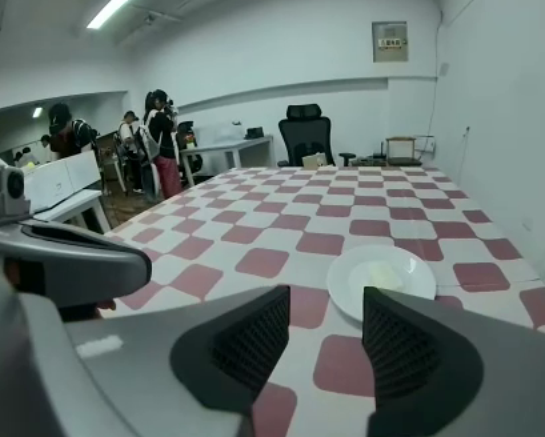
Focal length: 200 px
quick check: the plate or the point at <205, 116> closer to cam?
the plate
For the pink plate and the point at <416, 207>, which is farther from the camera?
I can't tell, because I don't see any pink plate.
